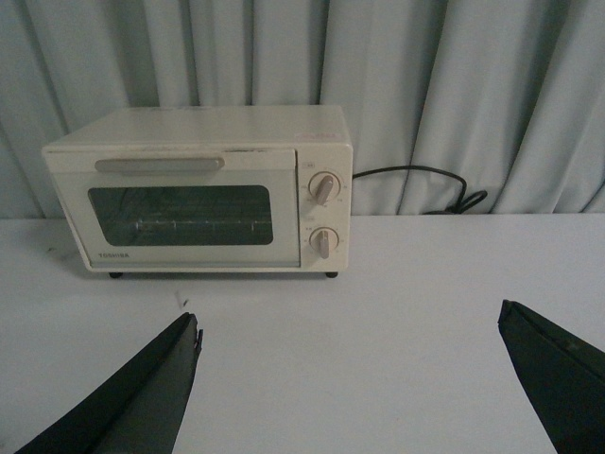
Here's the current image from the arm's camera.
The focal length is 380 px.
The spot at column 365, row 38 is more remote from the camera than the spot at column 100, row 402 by 0.40 meters.
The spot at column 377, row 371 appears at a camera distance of 0.40 meters.
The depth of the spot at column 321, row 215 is 0.44 meters.
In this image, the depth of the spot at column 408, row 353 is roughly 0.42 meters.
